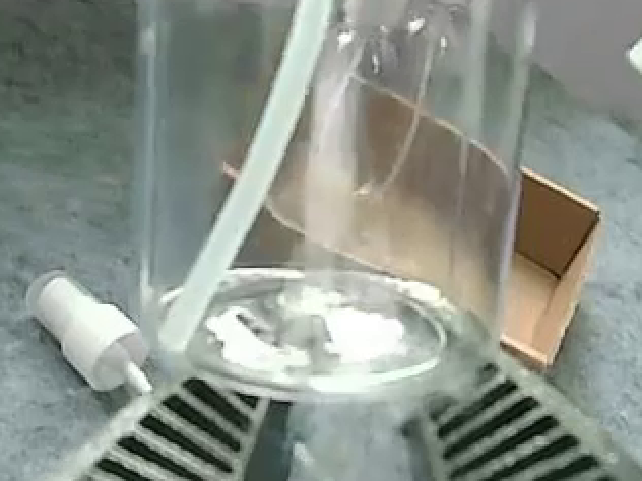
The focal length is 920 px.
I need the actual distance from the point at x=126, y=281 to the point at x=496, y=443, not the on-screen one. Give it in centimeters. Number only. 26.2
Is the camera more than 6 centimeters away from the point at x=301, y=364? yes
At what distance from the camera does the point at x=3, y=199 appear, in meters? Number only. 0.360
